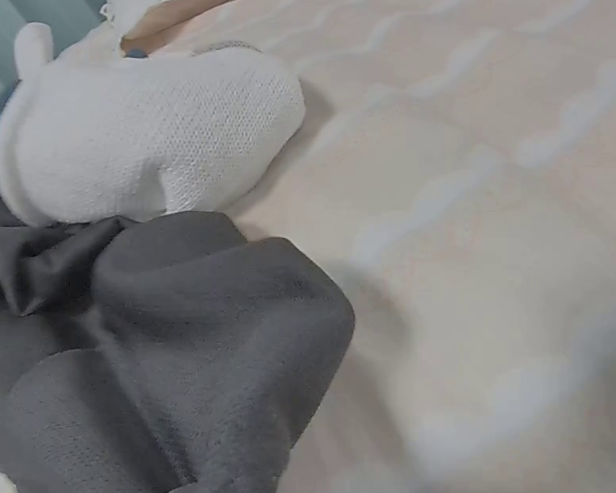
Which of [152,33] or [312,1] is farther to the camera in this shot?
[152,33]

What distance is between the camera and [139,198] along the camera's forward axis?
7.04 inches

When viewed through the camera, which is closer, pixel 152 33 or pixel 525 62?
pixel 525 62

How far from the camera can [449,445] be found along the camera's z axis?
0.109 metres

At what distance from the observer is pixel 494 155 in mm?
171

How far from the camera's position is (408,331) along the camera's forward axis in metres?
0.136

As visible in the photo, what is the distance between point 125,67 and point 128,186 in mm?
65

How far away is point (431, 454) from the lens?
0.109 meters

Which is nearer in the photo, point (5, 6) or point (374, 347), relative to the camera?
point (374, 347)

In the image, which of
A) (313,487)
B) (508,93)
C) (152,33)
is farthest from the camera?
(152,33)

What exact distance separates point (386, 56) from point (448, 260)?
0.160 m

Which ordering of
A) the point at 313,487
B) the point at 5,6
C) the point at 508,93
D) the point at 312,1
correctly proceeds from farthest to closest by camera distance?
the point at 5,6 > the point at 312,1 > the point at 508,93 > the point at 313,487

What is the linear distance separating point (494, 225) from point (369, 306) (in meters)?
0.055

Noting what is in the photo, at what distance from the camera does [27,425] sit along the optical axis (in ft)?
0.342

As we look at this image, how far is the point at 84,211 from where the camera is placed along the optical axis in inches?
7.10

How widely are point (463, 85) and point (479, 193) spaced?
78mm

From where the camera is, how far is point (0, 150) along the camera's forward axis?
0.153m

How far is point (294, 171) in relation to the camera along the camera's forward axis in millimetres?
209

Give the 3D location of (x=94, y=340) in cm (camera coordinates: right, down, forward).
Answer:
(-8.6, 3.8, 14.9)

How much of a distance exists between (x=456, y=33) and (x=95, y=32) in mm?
917

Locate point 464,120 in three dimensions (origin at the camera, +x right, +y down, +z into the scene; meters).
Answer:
(0.075, -0.058, 0.191)

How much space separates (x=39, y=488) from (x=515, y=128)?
0.752 feet

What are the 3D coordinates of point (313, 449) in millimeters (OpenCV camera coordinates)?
(4, 62, 120)
